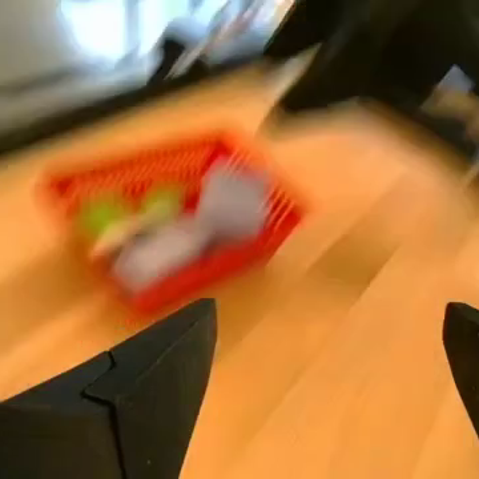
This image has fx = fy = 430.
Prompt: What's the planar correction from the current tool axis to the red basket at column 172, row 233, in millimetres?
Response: left by 88 millimeters, then down by 35 millimeters

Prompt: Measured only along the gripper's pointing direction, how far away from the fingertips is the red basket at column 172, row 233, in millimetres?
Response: 173 millimeters

